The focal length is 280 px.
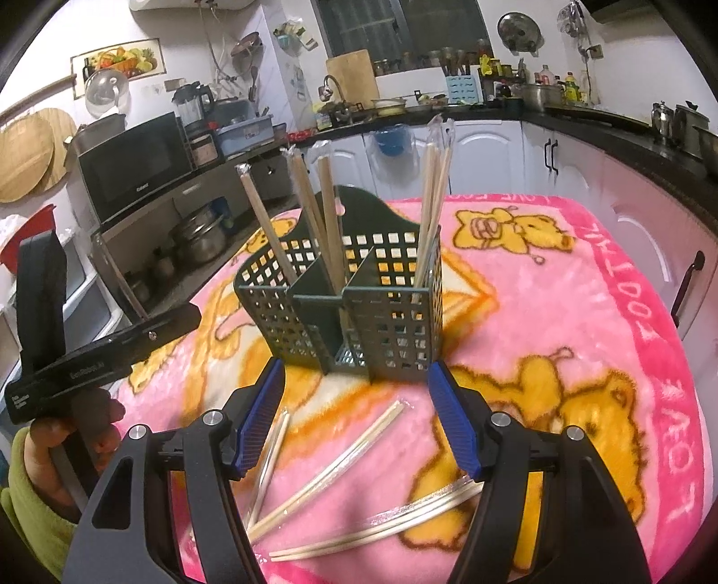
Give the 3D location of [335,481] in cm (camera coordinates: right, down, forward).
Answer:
(-1.6, 14.6, 18.1)

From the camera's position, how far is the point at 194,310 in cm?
16.2

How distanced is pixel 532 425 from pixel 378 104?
179.9 centimetres

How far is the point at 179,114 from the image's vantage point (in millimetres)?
834

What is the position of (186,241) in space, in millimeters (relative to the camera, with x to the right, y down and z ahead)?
(-689, -217, 951)

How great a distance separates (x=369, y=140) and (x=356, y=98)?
2.000ft

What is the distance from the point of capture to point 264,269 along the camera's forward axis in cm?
27.1

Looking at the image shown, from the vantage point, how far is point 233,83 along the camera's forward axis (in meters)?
1.28

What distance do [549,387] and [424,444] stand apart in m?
0.12

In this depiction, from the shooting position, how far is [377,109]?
4.739ft

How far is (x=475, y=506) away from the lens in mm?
137

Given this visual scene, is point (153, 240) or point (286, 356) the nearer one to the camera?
point (286, 356)

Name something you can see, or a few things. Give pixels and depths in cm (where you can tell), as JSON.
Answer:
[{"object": "dark green perforated utensil holder", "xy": [359, 310], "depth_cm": 20.1}, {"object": "dark counter", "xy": [598, 135]}, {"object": "microwave", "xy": [135, 166], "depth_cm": 61.1}]

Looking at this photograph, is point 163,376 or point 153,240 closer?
point 163,376

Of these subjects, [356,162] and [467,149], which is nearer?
[467,149]

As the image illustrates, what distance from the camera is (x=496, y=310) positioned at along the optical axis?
0.919 feet

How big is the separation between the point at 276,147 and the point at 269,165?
23.3cm

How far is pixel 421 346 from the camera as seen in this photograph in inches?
8.15
